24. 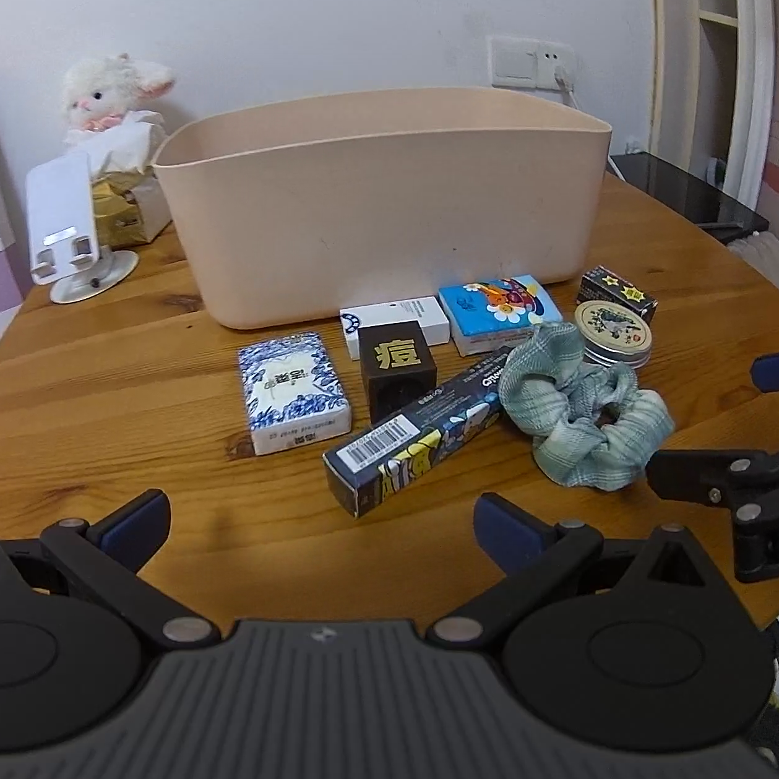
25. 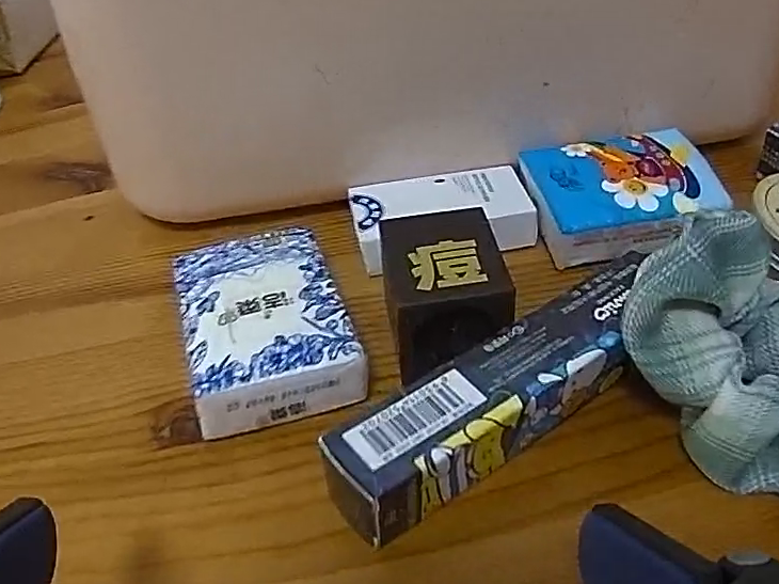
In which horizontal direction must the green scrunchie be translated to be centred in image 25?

Left

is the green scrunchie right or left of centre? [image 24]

Right

